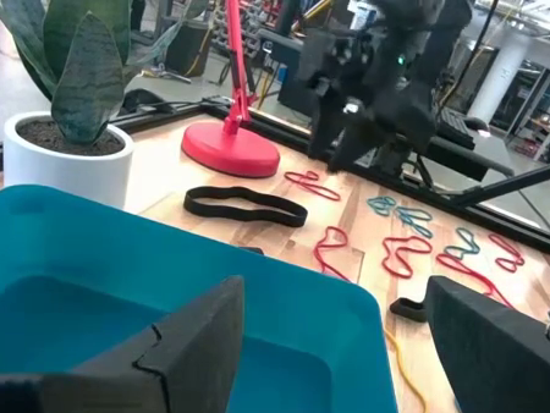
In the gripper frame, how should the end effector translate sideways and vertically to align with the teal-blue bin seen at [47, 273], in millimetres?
left: 191 and down: 72
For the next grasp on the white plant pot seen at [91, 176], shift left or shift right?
left
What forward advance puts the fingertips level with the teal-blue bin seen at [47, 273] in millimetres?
153
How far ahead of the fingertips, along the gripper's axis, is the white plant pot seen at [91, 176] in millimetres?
178
